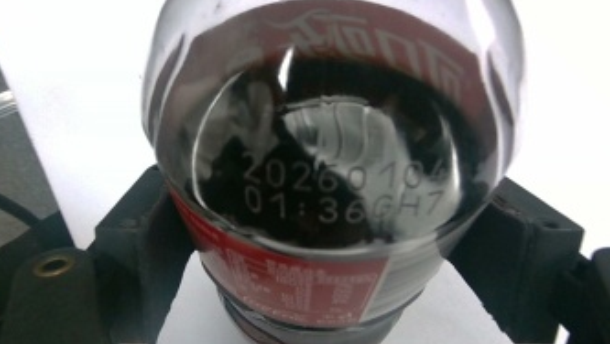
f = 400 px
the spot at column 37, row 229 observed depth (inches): 12
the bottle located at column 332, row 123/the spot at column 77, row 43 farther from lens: spot at column 77, row 43
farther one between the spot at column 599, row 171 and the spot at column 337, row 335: spot at column 599, row 171
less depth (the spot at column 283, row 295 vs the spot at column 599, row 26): spot at column 283, row 295
